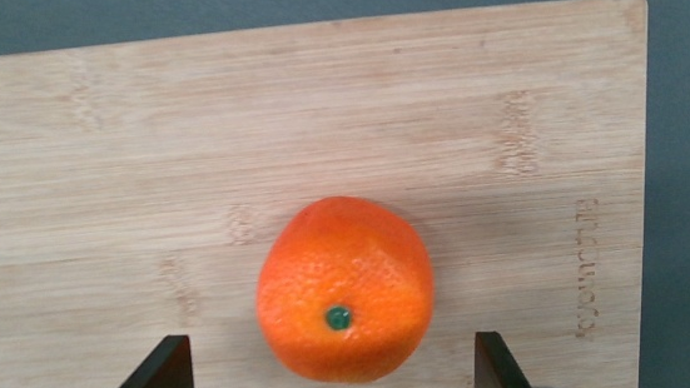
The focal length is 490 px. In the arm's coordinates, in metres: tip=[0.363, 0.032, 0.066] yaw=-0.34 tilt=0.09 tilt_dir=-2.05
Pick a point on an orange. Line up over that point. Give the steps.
Orange: at (343, 289)
Where the gripper would land: (336, 357)
Gap right in the image ≈ 0.003 m
Gap up in the image ≈ 0.025 m
Image right, in the arm's axes = (cos(yaw), sin(yaw)) = (cos(-0.34), sin(-0.34)) = (0.943, -0.333)
Image up, in the arm's axes = (-sin(yaw), cos(yaw)) = (0.333, 0.943)
Move = gap right × image right + gap up × image up = 0.003 × (0.943, -0.333) + 0.025 × (0.333, 0.943) = (0.011, 0.023) m
Goal = tip + move = (0.363, 0.032) + (0.011, 0.023) = (0.374, 0.055) m
Distance to move = √(0.011² + 0.023²) = 0.025 m
Lined up before the move (within 0.02 m)? 0.025 ≥ 0.02, so no
